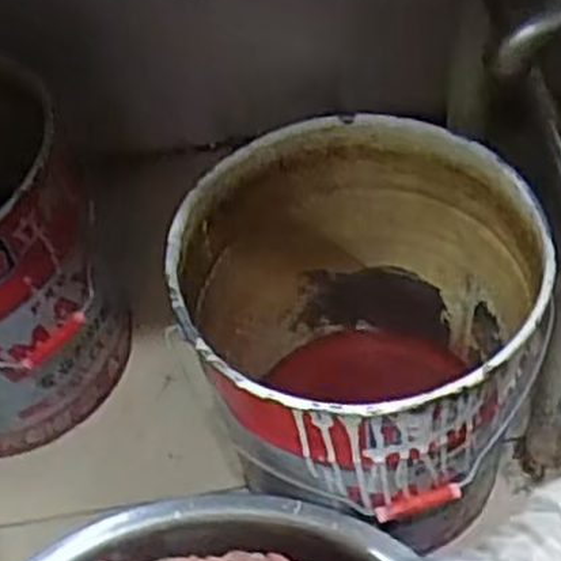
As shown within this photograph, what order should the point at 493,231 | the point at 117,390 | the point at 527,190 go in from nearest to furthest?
the point at 527,190, the point at 493,231, the point at 117,390

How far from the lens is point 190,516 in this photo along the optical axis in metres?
0.770

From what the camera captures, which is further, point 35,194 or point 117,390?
point 117,390

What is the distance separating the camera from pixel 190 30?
1.084 m

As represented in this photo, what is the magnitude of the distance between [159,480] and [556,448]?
0.407 m

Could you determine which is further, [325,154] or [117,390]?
[117,390]

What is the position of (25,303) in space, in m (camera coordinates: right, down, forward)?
(-0.232, 0.022, 0.860)

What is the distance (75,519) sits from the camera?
0.946 m

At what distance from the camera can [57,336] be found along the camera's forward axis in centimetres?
91.0

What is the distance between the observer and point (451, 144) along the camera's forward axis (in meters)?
0.734

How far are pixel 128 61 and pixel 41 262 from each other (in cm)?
38.9

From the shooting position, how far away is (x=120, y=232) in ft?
4.222

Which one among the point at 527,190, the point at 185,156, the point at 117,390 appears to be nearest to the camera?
the point at 527,190

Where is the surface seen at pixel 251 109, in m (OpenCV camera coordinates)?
(-0.034, -0.220, 1.191)

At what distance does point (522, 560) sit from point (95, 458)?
762 mm

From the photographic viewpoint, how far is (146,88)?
3.870ft

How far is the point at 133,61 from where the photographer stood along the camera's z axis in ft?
3.753

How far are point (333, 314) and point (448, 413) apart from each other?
0.336 m

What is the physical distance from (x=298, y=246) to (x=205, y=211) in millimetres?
138

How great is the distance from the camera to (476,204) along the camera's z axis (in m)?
0.760

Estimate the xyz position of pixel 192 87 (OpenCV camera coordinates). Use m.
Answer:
(-0.108, -0.241, 1.167)

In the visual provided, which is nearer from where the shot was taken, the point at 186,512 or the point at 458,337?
the point at 186,512

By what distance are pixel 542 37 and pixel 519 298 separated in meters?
0.281
